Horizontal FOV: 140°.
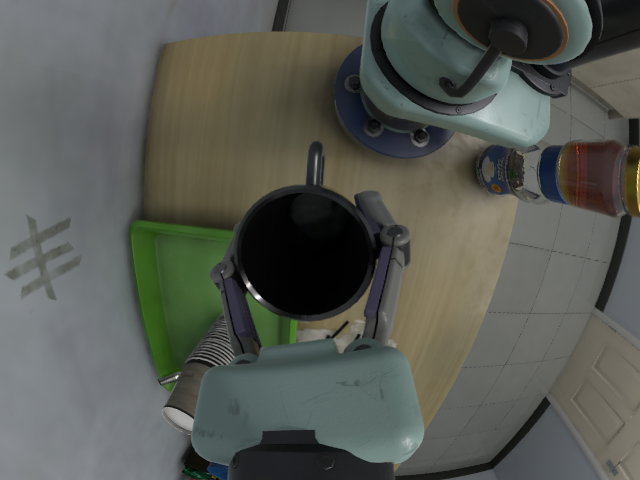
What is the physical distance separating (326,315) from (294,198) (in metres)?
0.082

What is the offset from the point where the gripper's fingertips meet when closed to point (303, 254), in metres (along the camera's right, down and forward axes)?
(-0.005, 0.014, 0.042)

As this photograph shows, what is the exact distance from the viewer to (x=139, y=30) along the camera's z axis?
0.810 ft

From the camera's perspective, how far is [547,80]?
0.136 metres

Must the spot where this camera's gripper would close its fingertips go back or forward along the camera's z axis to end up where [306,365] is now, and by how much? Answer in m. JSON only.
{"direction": "back", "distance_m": 0.074}

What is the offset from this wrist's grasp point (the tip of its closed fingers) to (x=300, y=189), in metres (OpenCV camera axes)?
(-0.001, -0.014, -0.035)

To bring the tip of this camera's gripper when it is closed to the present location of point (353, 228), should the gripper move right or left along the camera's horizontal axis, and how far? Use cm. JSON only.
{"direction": "right", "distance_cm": 2.5}

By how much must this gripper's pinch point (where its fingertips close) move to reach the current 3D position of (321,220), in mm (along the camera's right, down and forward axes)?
(7, -7, 36)

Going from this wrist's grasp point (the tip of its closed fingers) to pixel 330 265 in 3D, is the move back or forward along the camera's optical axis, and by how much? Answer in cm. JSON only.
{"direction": "forward", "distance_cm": 2.6}

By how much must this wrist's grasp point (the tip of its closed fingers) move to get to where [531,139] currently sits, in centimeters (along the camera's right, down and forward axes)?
(18.5, -8.0, 3.1)

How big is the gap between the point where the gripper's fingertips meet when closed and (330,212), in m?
0.039

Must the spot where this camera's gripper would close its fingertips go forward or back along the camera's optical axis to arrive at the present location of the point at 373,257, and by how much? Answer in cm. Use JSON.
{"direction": "back", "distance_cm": 3.0}

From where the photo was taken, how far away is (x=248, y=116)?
34.5 centimetres

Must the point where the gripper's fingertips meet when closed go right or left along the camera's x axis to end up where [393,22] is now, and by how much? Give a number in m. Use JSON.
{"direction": "right", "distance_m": 0.048}

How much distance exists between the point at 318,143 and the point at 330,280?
0.226 ft

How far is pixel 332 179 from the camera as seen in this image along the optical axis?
1.187ft

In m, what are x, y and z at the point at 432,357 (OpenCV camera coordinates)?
(0.213, 0.222, 0.431)

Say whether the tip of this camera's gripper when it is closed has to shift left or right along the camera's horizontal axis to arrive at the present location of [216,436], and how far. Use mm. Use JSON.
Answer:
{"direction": "left", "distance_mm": 17}

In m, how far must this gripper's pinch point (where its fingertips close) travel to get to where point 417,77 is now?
0.120

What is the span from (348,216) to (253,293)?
83mm
